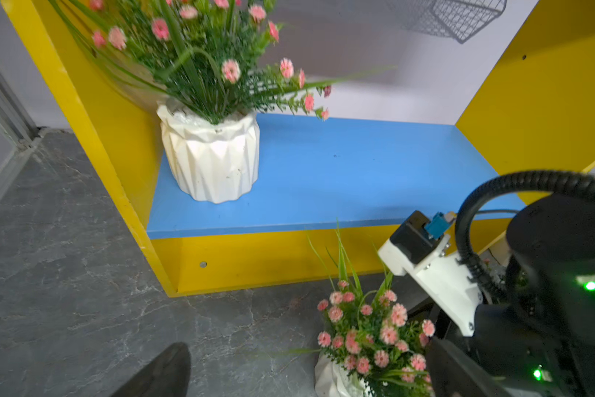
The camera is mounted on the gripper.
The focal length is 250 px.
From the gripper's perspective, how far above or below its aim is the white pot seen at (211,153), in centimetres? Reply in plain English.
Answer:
In the wrist camera image, the vertical offset of the white pot seen at (211,153) from the gripper's pointing line is 3.7cm up.
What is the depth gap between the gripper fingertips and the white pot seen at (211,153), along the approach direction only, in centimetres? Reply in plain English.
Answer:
Along where the gripper points, the separation between its tips and the white pot seen at (211,153) is 15.5cm.
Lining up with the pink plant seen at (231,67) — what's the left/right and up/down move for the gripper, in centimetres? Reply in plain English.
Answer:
Aiming the tool tip at the pink plant seen at (231,67) without moving forward requires 4.2cm left and 9.5cm up.
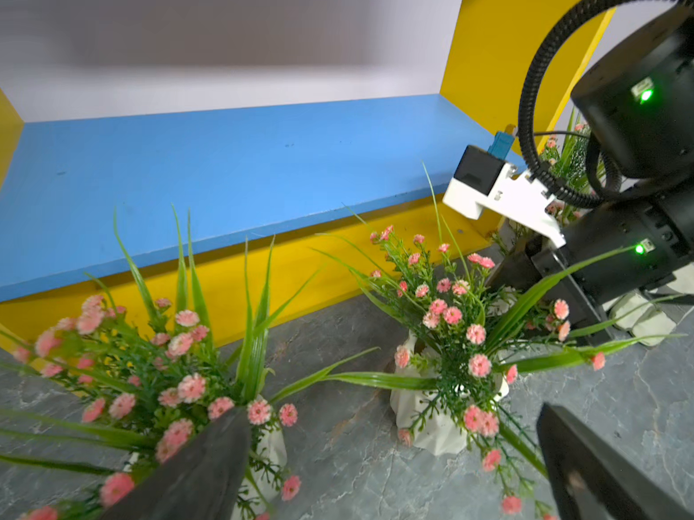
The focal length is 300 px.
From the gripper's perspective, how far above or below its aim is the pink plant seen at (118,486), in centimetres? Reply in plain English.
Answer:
In the wrist camera image, the vertical offset of the pink plant seen at (118,486) from the gripper's pointing line is 3.4cm down.
